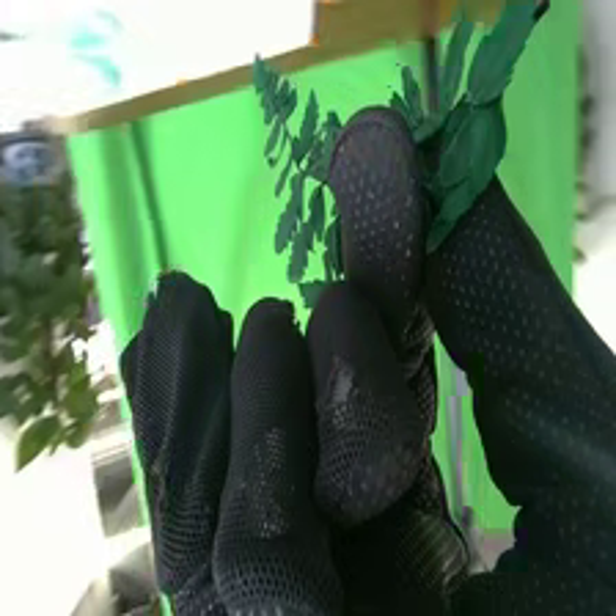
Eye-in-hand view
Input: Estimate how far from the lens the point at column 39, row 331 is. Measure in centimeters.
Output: Looks like 245.4 cm.
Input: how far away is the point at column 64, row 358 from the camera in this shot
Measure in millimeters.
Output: That's 2574 mm.
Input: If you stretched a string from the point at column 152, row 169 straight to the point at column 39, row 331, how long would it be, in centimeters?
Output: Somewhere around 196.7 cm.
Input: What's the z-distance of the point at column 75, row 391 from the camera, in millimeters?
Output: Roughly 2610 mm from the viewpoint.
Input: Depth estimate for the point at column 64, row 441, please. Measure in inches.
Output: Roughly 101.7 in from the viewpoint.
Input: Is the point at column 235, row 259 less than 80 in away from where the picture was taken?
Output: Yep
